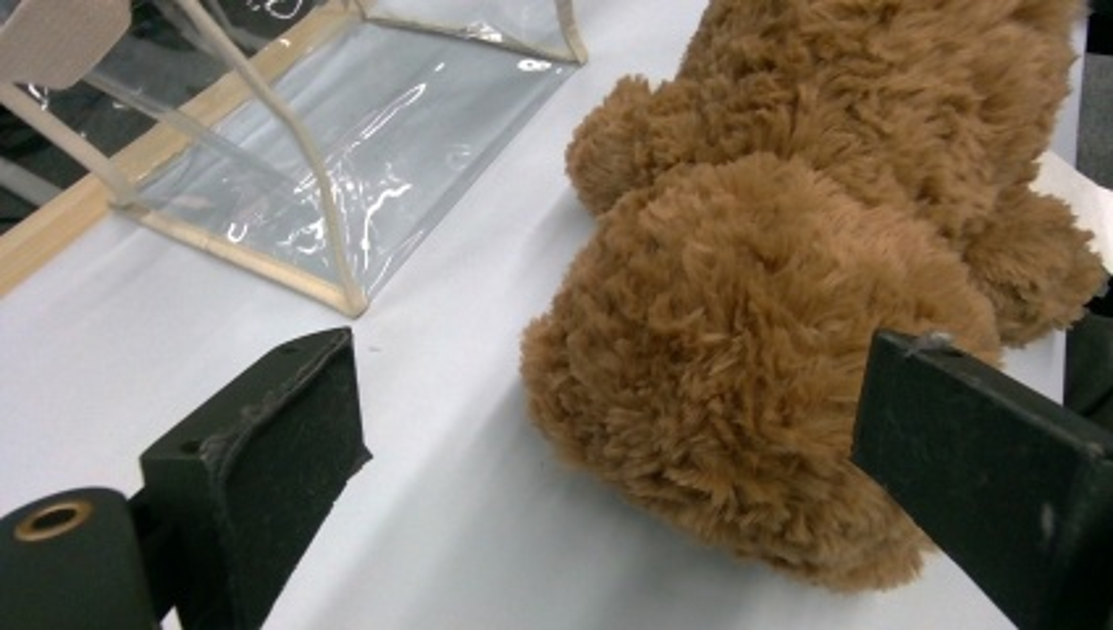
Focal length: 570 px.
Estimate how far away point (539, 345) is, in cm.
19.1
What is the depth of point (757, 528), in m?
0.143
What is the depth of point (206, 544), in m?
0.061
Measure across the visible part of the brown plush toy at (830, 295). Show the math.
Physical size ≈ 17.9 cm
Endpoints: (557, 295), (1090, 295)
Apparent size = 1090 − 557 = 533 px
